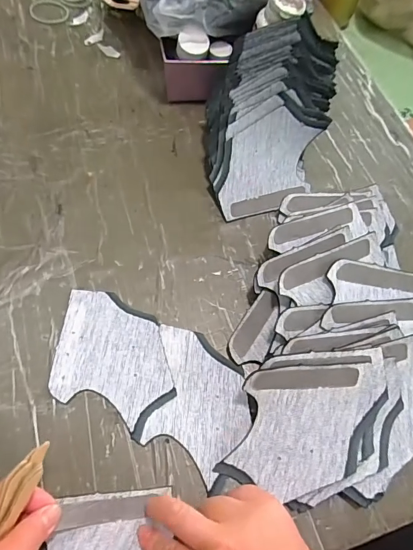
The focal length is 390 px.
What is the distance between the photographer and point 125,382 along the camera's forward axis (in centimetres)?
35.3

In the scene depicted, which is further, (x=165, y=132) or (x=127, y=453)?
(x=165, y=132)

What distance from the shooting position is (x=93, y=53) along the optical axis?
543 mm

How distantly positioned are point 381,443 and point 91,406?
0.807 feet

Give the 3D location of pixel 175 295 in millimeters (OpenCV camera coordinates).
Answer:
(-31, 21, 396)

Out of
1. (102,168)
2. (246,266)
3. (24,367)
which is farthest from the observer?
(102,168)

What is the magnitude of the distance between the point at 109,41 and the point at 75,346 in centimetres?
43.4

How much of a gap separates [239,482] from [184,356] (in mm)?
114

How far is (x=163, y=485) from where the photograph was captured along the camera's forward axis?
0.319 m

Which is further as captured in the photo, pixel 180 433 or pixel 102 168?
pixel 102 168

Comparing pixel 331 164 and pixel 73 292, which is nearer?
pixel 73 292

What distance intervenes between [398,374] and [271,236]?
0.167 meters

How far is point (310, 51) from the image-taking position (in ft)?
1.340

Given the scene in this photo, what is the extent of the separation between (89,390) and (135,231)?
17.0cm

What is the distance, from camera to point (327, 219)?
400 mm

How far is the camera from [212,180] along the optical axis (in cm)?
44.2

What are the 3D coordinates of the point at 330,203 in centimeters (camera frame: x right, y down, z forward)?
(13.1, -7.6, 42.0)

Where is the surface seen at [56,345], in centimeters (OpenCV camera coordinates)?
(-13.9, 6.5, 36.6)

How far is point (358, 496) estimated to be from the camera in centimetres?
31.1

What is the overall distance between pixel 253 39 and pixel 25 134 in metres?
0.283

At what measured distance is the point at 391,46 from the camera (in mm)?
649

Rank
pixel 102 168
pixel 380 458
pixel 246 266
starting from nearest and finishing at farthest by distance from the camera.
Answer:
1. pixel 380 458
2. pixel 246 266
3. pixel 102 168

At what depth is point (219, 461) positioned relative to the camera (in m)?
0.326
